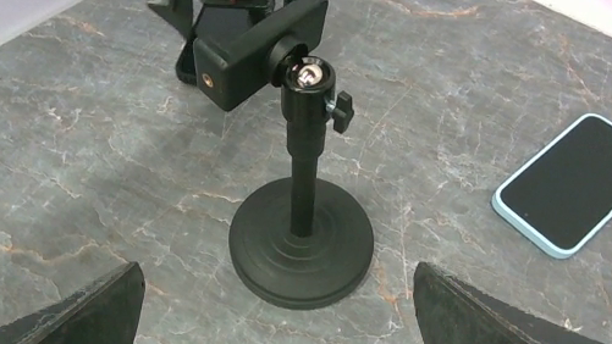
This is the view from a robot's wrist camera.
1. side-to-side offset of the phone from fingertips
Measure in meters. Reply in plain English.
My estimate is 0.240 m right.
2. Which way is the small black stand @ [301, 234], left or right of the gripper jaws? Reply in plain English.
The small black stand @ [301, 234]? right.
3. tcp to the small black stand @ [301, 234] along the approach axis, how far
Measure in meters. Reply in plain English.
Still 0.136 m.
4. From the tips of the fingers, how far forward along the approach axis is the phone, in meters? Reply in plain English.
It's 0.184 m.
